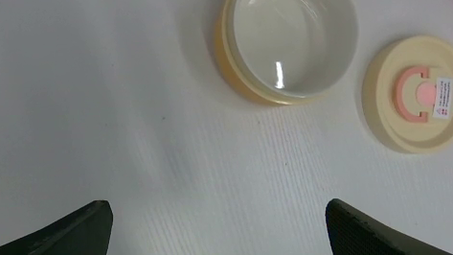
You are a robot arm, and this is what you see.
### Is the lid near (417, 84) less than 23 cm from where the fingers end?
(A) No
(B) Yes
(A)

